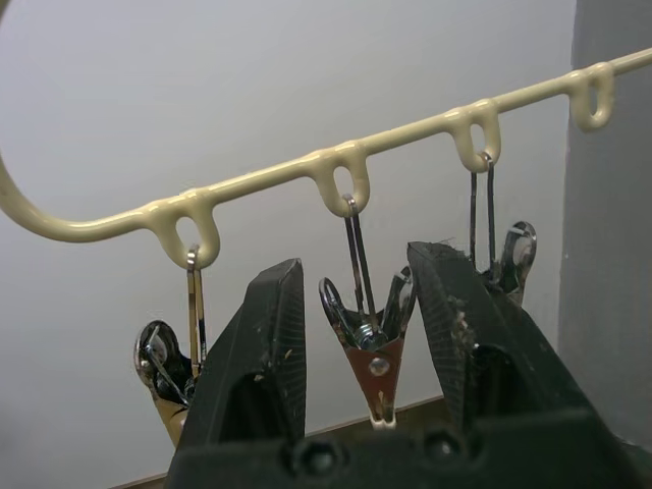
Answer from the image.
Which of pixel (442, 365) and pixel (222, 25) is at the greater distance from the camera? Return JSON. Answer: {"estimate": "pixel (222, 25)"}
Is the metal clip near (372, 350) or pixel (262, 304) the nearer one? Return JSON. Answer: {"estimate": "pixel (262, 304)"}
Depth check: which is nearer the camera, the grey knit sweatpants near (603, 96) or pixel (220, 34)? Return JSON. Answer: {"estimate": null}
